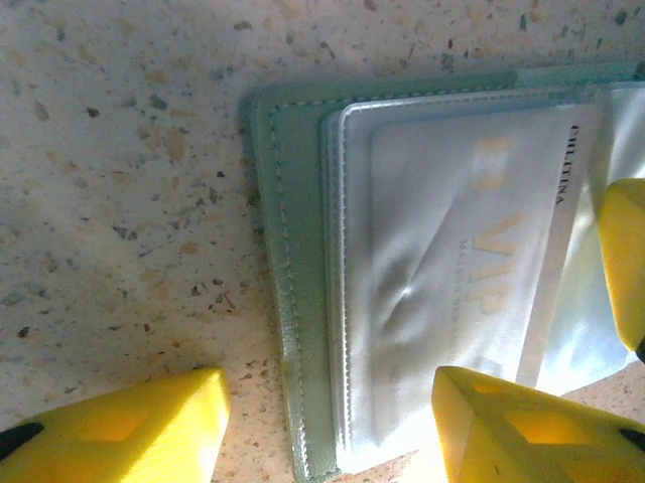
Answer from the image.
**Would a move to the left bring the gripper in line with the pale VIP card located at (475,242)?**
nope

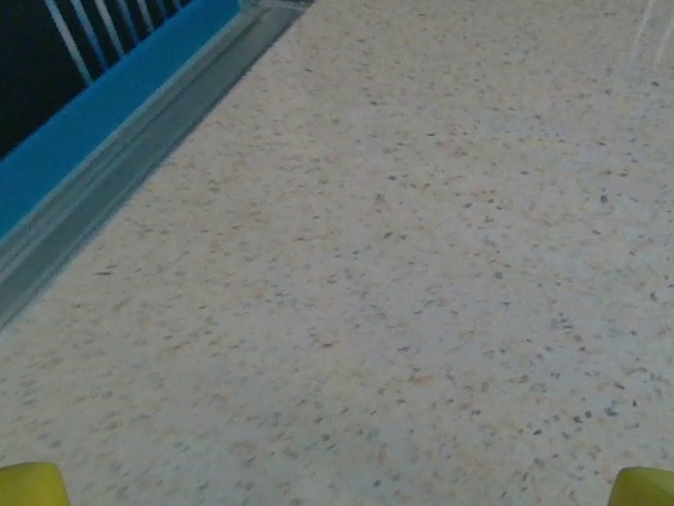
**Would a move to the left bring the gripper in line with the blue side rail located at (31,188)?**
yep

